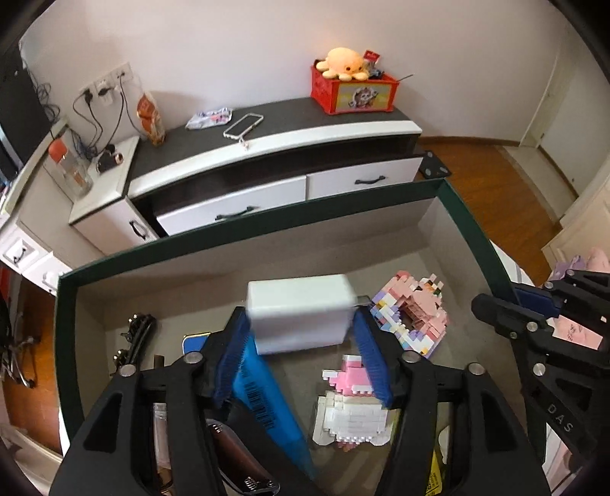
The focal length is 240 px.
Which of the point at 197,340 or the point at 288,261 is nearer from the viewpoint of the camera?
the point at 197,340

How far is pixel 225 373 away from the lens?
75 millimetres

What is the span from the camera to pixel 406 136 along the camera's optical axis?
0.811m

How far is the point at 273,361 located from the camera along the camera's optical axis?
0.428 ft

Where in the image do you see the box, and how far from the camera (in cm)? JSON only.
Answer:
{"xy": [469, 229], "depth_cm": 12.2}

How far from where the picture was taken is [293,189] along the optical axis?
86.9 centimetres

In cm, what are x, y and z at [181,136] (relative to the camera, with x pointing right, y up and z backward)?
(-46.3, 45.4, -76.6)

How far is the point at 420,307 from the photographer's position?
121mm

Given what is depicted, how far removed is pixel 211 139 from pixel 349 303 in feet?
2.739

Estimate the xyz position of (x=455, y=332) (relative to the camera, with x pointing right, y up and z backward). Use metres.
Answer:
(0.113, -0.059, -0.135)

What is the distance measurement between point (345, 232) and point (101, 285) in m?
0.168

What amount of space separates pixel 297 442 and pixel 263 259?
0.110m

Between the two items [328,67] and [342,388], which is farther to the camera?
[328,67]

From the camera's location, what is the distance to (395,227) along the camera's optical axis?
16.2 cm

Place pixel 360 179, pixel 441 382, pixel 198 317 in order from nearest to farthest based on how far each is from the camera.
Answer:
pixel 441 382 → pixel 198 317 → pixel 360 179

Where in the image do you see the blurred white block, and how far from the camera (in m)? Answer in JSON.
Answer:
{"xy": [301, 313], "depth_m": 0.099}

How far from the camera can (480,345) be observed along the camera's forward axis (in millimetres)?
118

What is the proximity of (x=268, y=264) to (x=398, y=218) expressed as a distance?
95 mm

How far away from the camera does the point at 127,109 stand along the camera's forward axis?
0.629 m
